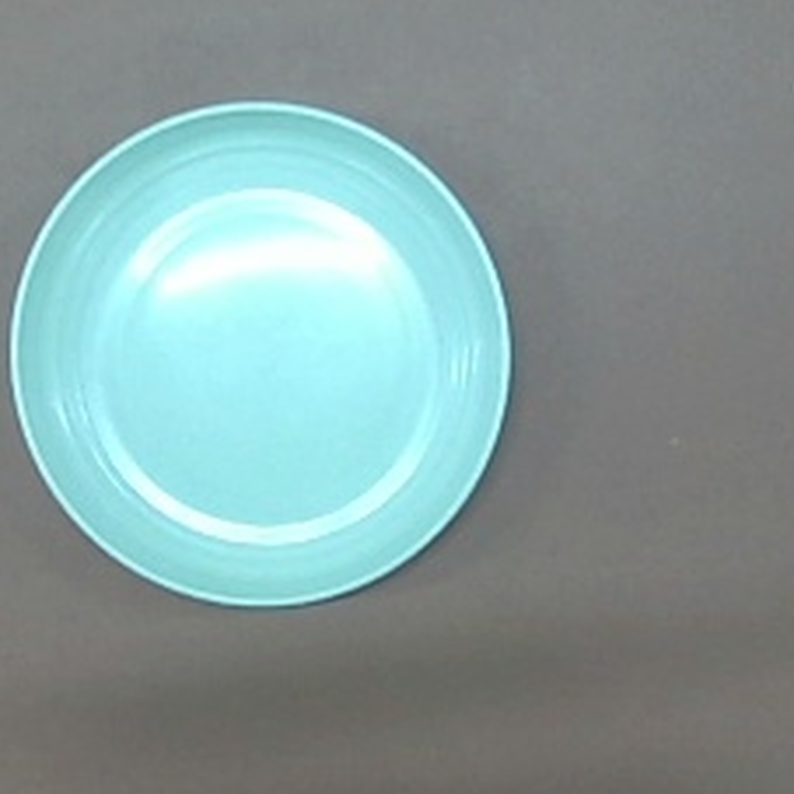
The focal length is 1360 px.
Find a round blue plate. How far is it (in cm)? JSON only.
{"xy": [257, 313], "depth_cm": 55.1}
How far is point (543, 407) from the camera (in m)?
0.560
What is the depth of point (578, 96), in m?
0.541
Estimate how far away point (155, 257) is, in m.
0.548
